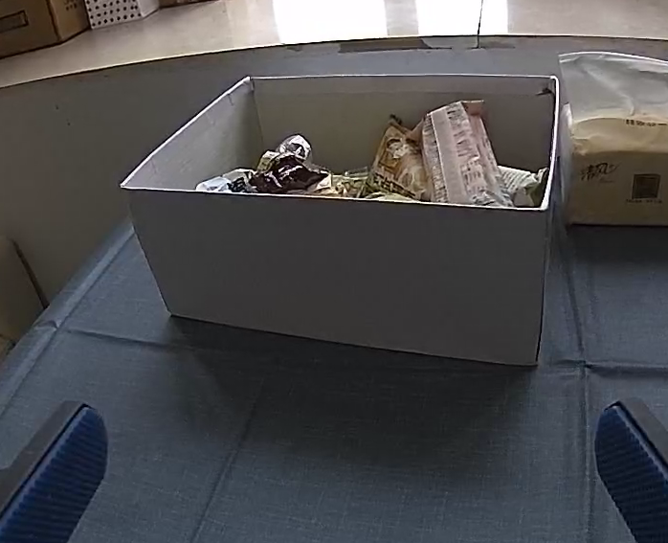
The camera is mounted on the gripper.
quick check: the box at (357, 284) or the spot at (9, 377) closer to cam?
box at (357, 284)
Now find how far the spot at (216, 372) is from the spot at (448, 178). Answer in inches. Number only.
8.1
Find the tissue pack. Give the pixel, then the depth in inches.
(644, 174), 16.6 inches
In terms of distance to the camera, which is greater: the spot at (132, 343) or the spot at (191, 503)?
spot at (132, 343)
